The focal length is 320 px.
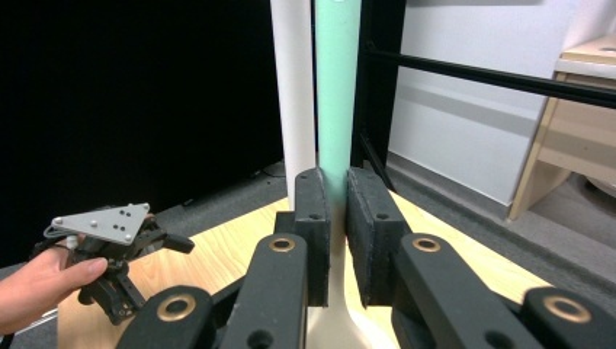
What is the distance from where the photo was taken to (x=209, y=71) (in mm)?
1383

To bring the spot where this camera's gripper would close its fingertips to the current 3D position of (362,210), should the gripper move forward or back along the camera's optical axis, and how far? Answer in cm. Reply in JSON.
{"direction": "back", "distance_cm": 2.9}

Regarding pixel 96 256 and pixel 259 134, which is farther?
pixel 259 134

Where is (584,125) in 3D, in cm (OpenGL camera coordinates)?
(97.5, 17.0, -110.1)

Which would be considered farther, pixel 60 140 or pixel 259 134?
pixel 259 134

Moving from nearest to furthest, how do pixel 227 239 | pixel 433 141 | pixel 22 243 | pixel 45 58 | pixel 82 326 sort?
pixel 82 326 < pixel 227 239 < pixel 45 58 < pixel 22 243 < pixel 433 141

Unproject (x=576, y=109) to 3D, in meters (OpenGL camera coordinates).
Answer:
(0.946, 0.227, -1.104)

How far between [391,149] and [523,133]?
727mm

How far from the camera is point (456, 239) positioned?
1.754 ft

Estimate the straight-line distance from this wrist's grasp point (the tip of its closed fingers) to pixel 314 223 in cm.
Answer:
3.9

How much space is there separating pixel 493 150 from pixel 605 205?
0.65m

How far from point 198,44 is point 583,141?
1.51 m

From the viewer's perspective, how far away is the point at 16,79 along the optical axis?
1.01 m

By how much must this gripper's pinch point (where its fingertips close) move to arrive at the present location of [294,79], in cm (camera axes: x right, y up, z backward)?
(-1.5, 5.4, -4.4)

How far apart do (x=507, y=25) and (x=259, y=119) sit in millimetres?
1140

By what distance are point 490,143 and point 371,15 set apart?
2.459 feet

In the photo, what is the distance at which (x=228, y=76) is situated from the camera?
4.735 ft

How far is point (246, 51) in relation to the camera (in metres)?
1.44

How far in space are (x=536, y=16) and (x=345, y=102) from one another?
1.36m

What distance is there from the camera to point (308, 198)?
85 millimetres

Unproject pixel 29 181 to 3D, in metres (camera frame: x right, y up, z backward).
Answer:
(-1.024, -0.025, -1.155)

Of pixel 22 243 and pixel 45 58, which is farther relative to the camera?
pixel 22 243

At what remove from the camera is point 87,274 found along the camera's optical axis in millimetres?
322

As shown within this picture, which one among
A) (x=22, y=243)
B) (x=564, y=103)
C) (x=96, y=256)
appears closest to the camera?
(x=96, y=256)

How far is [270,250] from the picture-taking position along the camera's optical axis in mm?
66

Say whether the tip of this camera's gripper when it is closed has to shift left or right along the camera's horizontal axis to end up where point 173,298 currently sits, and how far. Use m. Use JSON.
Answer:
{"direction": "left", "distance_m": 0.033}

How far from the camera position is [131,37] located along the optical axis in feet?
3.76
